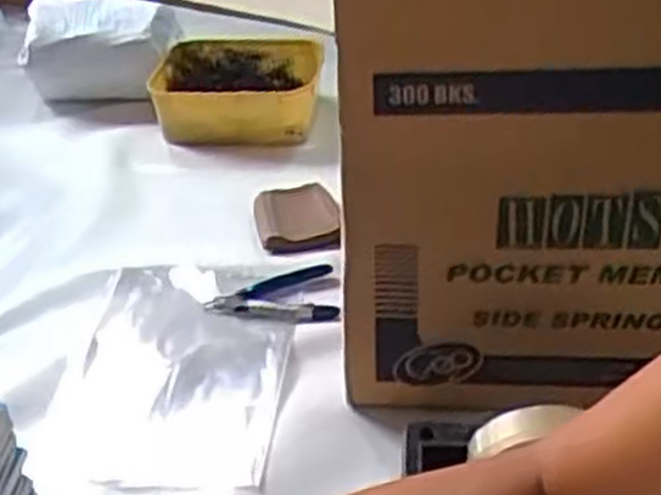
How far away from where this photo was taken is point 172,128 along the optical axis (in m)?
1.11

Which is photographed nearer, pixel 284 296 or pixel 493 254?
pixel 493 254

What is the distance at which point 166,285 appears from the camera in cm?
88.0

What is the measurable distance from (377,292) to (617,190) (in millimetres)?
171

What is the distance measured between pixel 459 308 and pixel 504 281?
0.123ft

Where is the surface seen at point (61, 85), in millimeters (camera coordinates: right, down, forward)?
(-354, -213, 1235)

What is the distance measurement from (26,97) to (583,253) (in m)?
0.87

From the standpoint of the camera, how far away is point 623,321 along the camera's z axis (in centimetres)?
68.0

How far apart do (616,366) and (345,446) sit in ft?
0.66

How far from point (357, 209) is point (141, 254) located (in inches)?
17.94

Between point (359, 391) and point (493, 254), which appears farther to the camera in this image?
point (359, 391)

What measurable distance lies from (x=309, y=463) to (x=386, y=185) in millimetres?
219

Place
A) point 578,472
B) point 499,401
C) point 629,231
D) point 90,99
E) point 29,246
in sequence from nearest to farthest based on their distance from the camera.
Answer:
1. point 578,472
2. point 629,231
3. point 499,401
4. point 29,246
5. point 90,99

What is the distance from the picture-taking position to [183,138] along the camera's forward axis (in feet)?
3.69

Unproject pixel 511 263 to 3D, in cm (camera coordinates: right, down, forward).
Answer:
(12.1, 1.0, 65.5)

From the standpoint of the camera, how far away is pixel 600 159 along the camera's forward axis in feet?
1.99

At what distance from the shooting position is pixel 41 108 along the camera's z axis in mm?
1255

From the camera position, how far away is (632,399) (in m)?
0.33

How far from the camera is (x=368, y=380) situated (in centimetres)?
72.1

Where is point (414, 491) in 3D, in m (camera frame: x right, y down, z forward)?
(0.030, 0.089, 0.354)

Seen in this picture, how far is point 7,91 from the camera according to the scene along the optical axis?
50.58 inches

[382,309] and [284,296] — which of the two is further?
[284,296]

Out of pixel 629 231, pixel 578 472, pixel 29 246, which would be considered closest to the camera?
pixel 578 472
